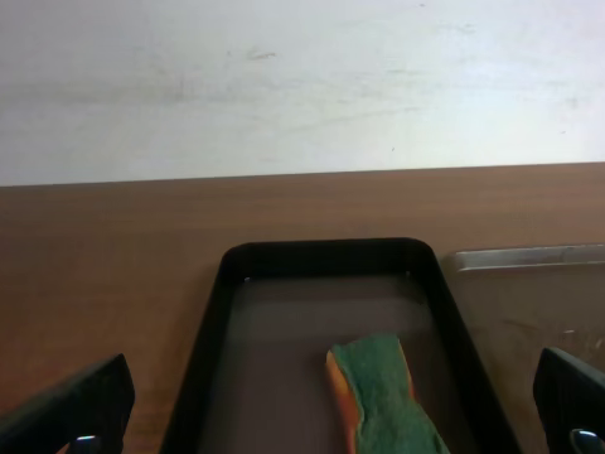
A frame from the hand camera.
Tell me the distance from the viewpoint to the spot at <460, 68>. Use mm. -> 554
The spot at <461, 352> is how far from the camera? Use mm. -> 279
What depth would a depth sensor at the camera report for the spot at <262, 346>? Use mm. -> 322
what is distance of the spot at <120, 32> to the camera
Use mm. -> 539
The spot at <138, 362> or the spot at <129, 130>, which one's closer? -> spot at <138, 362>
